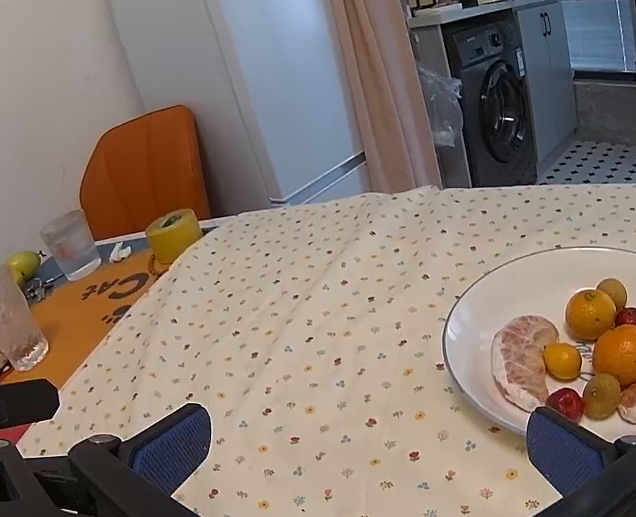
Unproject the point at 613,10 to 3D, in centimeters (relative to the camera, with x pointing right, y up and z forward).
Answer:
(157.3, 141.4, 211.5)

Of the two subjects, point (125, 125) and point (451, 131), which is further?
point (451, 131)

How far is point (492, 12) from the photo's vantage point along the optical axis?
1.751 m

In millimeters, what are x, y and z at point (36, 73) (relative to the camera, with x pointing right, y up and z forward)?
(-830, 545, 1202)

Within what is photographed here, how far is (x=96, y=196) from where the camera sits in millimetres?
1354

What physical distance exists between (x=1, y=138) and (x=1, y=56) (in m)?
0.241

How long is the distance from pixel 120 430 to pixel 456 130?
1.516 m

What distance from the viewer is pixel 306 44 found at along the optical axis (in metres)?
1.192

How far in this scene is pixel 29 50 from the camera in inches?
46.07

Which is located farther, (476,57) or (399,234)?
(476,57)

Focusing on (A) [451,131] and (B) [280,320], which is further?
(A) [451,131]

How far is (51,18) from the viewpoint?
3.913ft

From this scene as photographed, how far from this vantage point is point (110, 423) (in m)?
0.412

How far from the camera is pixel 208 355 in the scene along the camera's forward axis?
459 millimetres

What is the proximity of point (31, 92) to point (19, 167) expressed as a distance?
22.0 centimetres

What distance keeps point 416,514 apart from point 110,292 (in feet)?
1.855

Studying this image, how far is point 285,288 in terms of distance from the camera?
532mm

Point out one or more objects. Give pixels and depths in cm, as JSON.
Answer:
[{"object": "pear", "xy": [24, 265], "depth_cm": 84.1}]
